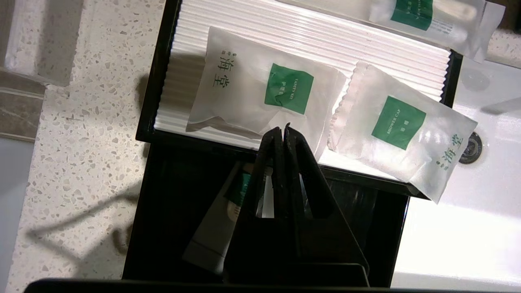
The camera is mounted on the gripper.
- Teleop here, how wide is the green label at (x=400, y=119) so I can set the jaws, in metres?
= 0.028
